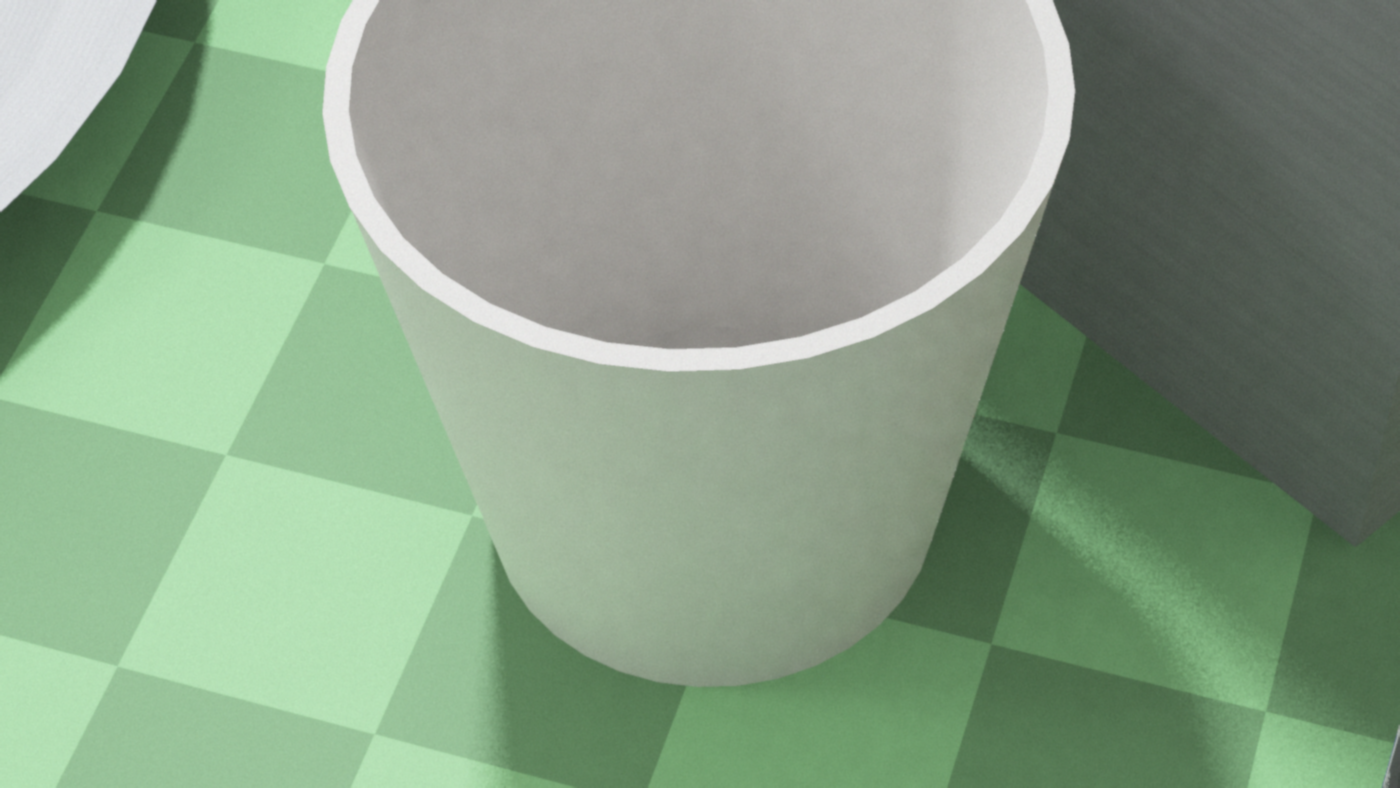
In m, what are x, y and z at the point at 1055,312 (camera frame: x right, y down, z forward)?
(0.052, -0.012, 0.447)

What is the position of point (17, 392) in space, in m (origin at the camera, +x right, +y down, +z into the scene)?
(-0.099, 0.000, 0.443)

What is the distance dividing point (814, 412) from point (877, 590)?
0.061 metres

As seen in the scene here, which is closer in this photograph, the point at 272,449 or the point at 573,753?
the point at 573,753

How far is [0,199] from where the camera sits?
0.440 meters

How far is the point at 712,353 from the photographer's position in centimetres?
33.6

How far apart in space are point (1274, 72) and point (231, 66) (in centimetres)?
18.0

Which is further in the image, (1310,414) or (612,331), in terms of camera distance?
(612,331)

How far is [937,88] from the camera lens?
0.394 meters

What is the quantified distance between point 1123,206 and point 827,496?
0.250 ft

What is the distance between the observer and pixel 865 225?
418 mm

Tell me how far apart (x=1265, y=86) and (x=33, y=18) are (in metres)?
0.197

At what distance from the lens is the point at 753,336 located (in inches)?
17.33

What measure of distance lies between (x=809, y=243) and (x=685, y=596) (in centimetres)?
6.5

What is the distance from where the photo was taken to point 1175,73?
391 millimetres

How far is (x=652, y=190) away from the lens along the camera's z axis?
1.389ft

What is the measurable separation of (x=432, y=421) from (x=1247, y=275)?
4.61 inches

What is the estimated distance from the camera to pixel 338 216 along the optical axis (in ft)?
1.516

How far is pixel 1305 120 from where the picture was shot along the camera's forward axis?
1.232ft

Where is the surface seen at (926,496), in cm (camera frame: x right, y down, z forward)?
(2.9, 1.3, 38.9)
